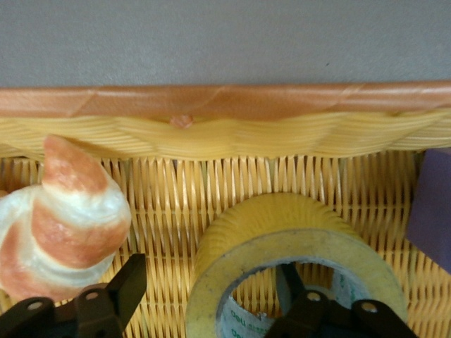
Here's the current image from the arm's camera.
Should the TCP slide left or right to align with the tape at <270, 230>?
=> right
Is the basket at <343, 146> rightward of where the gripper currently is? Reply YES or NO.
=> YES
